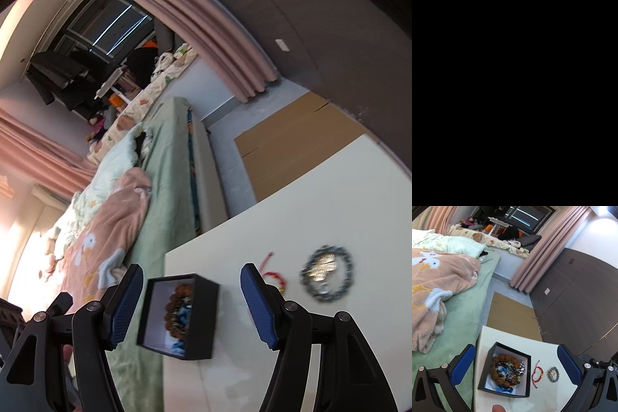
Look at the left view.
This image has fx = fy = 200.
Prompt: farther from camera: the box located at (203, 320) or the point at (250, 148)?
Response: I'd go with the point at (250, 148).

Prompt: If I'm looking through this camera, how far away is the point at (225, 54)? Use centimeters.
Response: The camera is 111 cm from the point at (225, 54).

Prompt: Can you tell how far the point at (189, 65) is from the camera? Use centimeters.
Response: 127 cm, roughly.

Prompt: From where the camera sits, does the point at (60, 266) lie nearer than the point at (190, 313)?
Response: no

